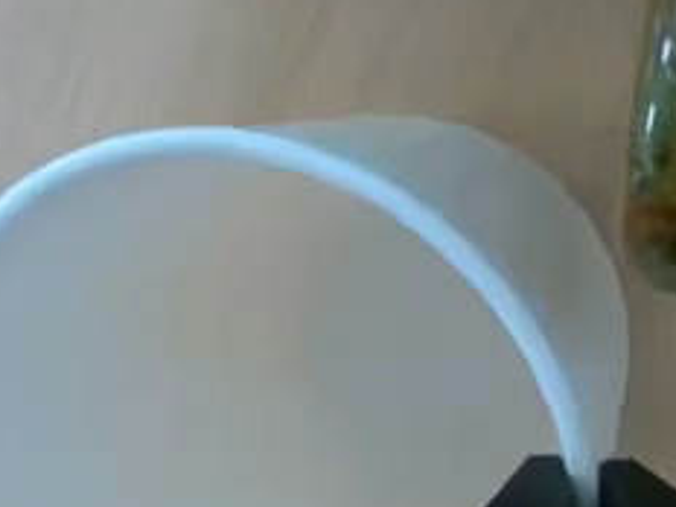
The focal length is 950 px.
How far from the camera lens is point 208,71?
0.843ft

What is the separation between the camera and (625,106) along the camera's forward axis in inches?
8.44

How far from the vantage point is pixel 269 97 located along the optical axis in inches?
9.78

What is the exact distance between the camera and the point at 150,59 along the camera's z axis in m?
0.267

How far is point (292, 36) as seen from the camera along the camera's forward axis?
24.5 cm

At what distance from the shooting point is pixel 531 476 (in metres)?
0.095

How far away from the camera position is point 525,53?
22.2cm

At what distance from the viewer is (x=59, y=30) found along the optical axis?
28.1 centimetres

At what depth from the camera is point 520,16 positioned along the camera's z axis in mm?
222
